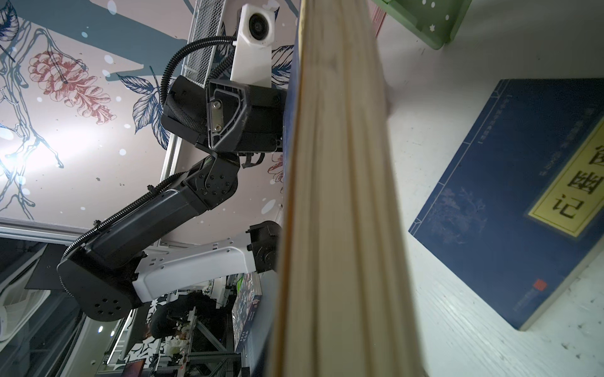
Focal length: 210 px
Between point (x=139, y=206) and point (x=117, y=70), the object deeper in the scene is point (x=117, y=70).
distance from point (x=221, y=336) to point (x=117, y=70) is roughly 678 millimetres
Relative to the camera, point (x=514, y=127) sits at a depth of 202 millimetres.
The estimated depth of point (x=221, y=336) from the camera is 81 millimetres.
The segment joining point (x=363, y=327) and point (x=139, y=206) has a length of 368 millimetres.
Point (x=363, y=327) lies at roughly 61 millimetres from the camera.
